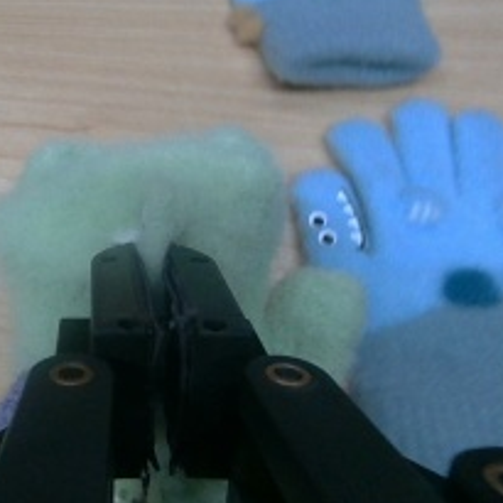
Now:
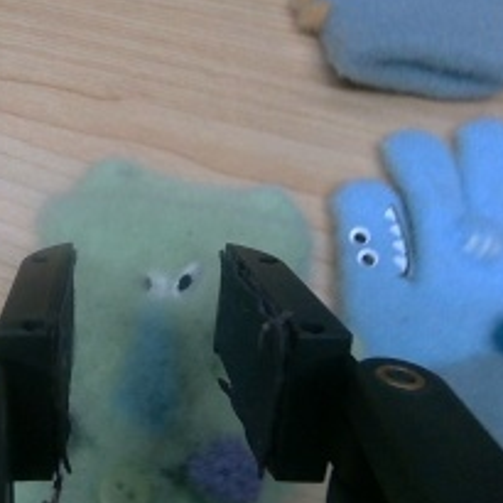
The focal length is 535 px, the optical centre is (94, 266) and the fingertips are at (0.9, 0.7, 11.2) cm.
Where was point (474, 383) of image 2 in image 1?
[434, 333]
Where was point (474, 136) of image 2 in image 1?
[405, 116]
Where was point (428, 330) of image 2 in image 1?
[388, 292]
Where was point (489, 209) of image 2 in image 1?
[426, 179]
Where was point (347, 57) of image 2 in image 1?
[284, 63]
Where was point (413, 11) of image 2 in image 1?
[335, 15]
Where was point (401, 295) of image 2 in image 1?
[360, 266]
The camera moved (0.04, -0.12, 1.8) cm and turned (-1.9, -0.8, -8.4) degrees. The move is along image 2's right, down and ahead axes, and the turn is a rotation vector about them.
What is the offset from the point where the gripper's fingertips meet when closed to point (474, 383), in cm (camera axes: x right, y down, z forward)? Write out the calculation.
In image 1: (434, 333)
Lens distortion: small
Without the rotation = (434, 333) rotated by (1.9, 0.8, 8.4) degrees = (431, 365)
Disparity in x = 431 - 474 = -43 px
Pixels from centre = 431 - 94 = 337 px
Depth = (focal length * move right - pixels from centre * move ahead) / disparity = (535 * 0.04 - 337 * 1.8) / (-43) = (21.4 - 606.6) / (-43) = -585.2 / (-43) = 13.6 cm
Right of the camera = (x - centre x) * depth / focal length = (474 - 94) * 13.6 / 535 = 9.7 cm
Down from the camera = (y - centre y) * depth / focal length = (383 - 266) * 13.6 / 535 = 3.0 cm
From the fingertips = (right, down, depth) - fingertips = (9.7, 3.0, 13.6) - (0.9, 0.7, 11.2) = (8.8, 2.3, 2.4) cm
Would the fingertips close on that exact spot? no
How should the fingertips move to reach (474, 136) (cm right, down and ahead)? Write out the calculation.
In image 1: (405, 116)
Lens distortion: small
Without the rotation = (405, 116) rotated by (1.9, 0.8, 8.4) degrees = (438, 144)
Disparity in x = 438 - 474 = -36 px
Pixels from centre = 438 - 94 = 344 px
Depth = (focal length * move right - pixels from centre * move ahead) / disparity = (535 * 0.04 - 344 * 1.8) / (-36) = (21.4 - 619.2) / (-36) = -597.8 / (-36) = 16.6 cm
Right of the camera = (x - centre x) * depth / focal length = (474 - 94) * 16.6 / 535 = 11.8 cm
Down from the camera = (y - centre y) * depth / focal length = (136 - 266) * 16.6 / 535 = -4.0 cm
From the fingertips = (right, down, depth) - fingertips = (11.8, -4.0, 16.6) - (0.9, 0.7, 11.2) = (10.9, -4.7, 5.4) cm
Would the fingertips close on that exact spot? no
